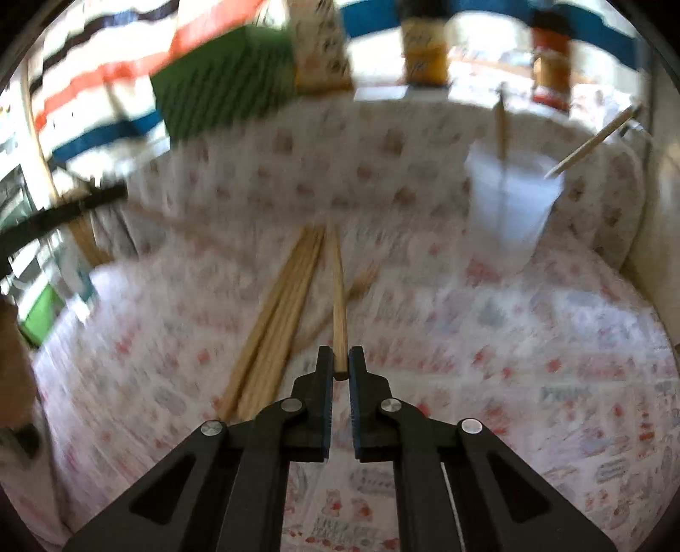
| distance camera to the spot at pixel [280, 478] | 45 millimeters |
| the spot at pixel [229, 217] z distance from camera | 382 millimeters |
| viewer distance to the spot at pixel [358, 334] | 196 millimeters |
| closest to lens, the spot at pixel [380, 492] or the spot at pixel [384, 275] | The spot at pixel [380, 492] |
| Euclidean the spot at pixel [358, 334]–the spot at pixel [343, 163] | 213 millimeters |
